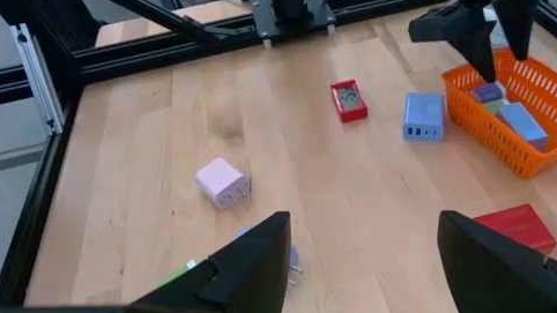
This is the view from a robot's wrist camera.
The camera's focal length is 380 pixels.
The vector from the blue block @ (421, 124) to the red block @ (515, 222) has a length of 15.0 cm.
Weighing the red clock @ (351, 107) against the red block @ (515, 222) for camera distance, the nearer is the red block.
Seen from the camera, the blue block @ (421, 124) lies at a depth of 43.0 cm.
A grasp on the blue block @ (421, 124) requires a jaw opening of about 4.4 cm.
